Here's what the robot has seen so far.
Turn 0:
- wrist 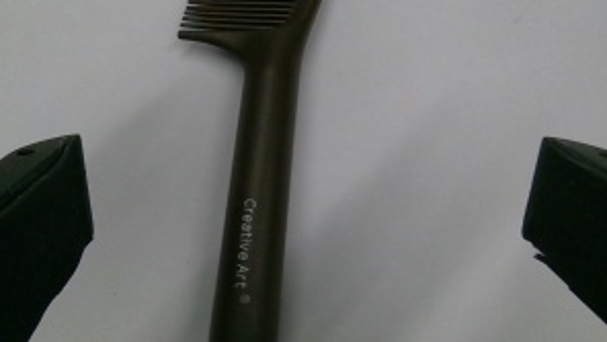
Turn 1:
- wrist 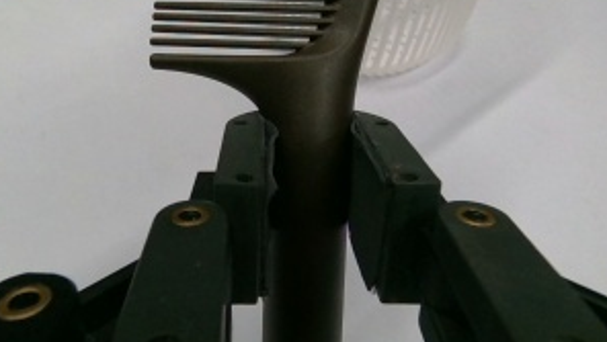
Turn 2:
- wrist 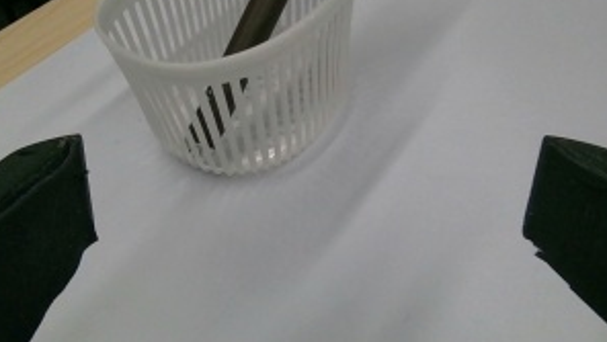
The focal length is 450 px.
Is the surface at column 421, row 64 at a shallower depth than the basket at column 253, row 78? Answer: no
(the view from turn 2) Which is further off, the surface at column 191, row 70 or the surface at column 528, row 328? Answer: That's the surface at column 528, row 328.
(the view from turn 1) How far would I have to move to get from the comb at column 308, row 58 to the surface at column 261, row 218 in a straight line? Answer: Approximately 35 mm.
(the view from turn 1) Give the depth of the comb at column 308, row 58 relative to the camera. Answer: Roughly 91 mm.
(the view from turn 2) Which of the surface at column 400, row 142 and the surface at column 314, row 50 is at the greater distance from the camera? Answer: The more distant is the surface at column 400, row 142.
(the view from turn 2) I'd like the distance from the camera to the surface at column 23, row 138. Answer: The camera is 271 mm from the surface at column 23, row 138.
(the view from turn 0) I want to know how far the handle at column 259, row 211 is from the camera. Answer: Approximately 127 mm.
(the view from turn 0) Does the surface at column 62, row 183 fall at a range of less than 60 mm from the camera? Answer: no
